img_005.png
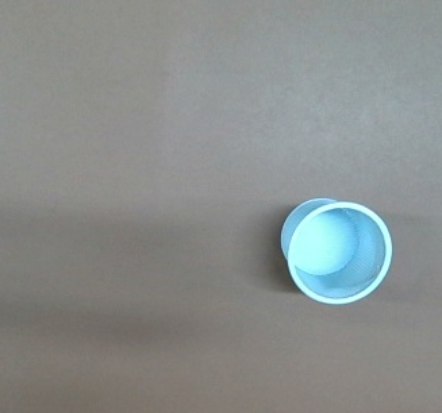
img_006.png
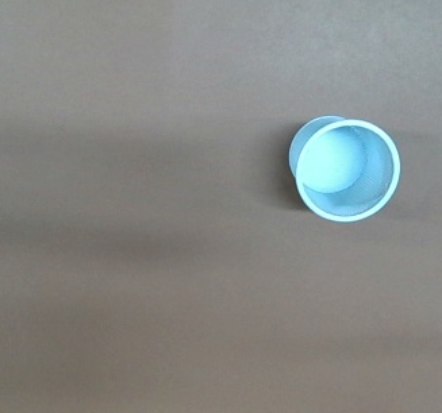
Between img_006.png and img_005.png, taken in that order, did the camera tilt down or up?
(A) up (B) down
(A)

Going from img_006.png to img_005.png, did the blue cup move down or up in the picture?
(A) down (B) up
(A)

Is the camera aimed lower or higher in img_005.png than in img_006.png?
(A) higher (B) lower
(A)

